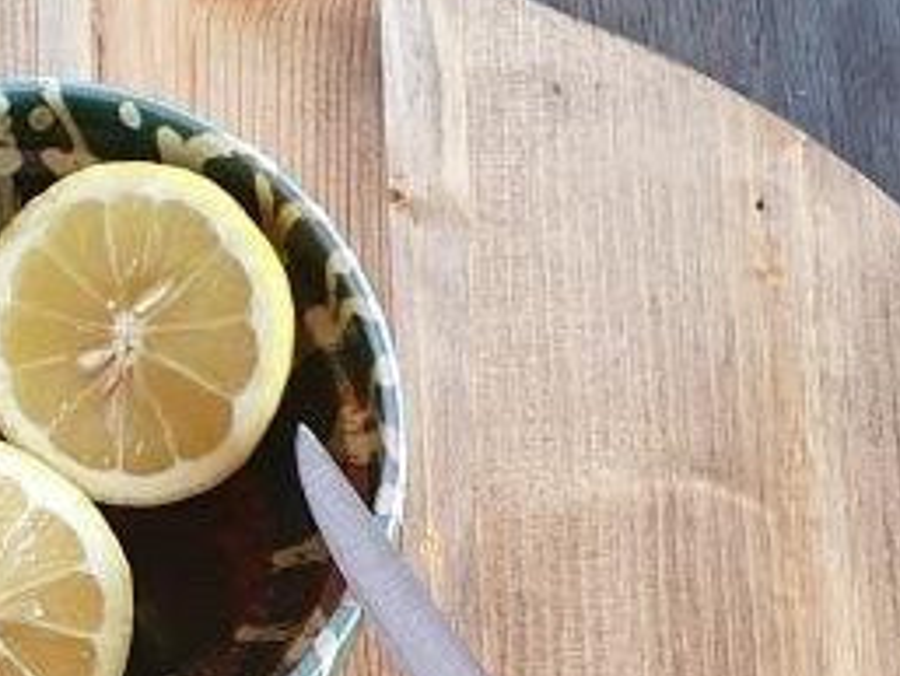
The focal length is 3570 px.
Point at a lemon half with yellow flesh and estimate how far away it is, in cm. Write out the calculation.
Position in the image: (134, 330)
Endpoints: (99, 166), (169, 499)
Size in pixels = sqrt((169 - 99)^2 + (499 - 166)^2) = 340 px
Actual size: about 6.7 cm
Depth = focal length * actual size / size in pixels = 3570 * 6.7 / 340 = 70.3 cm
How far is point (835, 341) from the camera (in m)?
0.774
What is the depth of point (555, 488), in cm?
76.3
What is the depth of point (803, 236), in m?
0.779
